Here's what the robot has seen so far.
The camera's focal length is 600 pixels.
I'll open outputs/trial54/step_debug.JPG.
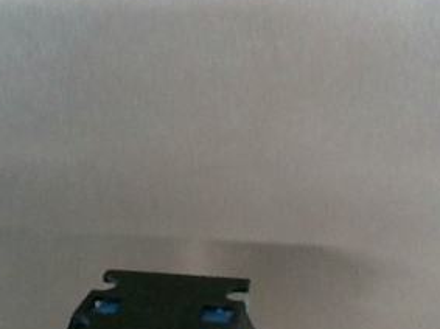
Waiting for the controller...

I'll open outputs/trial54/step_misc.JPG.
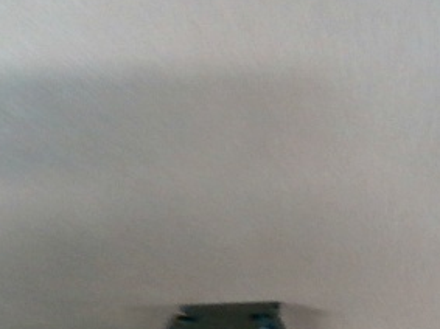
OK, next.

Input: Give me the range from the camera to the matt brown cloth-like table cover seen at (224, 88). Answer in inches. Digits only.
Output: 7.1
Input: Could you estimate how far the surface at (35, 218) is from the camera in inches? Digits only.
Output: 7.8
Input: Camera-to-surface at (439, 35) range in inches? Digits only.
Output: 6.6
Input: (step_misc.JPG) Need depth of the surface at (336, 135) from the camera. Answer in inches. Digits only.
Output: 7.0
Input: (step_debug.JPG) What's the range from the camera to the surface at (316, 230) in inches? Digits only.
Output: 6.0
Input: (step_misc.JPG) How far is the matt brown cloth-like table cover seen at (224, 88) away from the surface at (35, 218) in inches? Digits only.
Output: 3.0
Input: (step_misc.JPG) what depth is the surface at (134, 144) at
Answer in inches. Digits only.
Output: 7.4
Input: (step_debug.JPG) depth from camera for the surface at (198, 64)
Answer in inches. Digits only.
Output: 5.8
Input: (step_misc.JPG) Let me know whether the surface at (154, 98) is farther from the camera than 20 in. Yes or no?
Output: No
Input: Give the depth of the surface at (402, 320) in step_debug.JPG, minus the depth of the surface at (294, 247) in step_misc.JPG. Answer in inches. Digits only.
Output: -1.1
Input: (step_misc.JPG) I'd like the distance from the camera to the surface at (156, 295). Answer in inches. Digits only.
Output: 7.7
